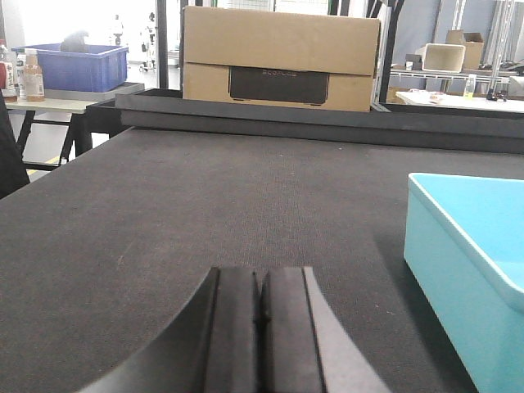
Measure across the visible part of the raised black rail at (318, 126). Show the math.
Real size ~ 7.5 cm
Edges: (318, 140), (320, 110)
Size in pixels = sqrt((320 - 318)**2 + (140 - 110)**2) = 30 px
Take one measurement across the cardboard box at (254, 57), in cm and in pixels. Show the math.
Real size ~ 46.3 cm
Edges: (184, 52), (375, 66)
Size in pixels = sqrt((375 - 184)**2 + (66 - 52)**2) = 192 px
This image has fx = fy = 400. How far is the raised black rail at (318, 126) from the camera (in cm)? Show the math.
Depth = focal length * real size / size in pixels = 400 * 7.5 / 30 = 100.0 cm
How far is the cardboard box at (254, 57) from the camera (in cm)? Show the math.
Depth = focal length * real size / size in pixels = 400 * 46.3 / 192 = 96.5 cm
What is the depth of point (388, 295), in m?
0.401
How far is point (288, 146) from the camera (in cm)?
93.3
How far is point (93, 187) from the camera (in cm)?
63.3
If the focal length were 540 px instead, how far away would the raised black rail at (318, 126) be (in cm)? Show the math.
Depth = focal length * real size / size in pixels = 540 * 7.5 / 30 = 135.0 cm
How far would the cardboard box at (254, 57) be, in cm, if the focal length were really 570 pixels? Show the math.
Depth = focal length * real size / size in pixels = 570 * 46.3 / 192 = 137.5 cm
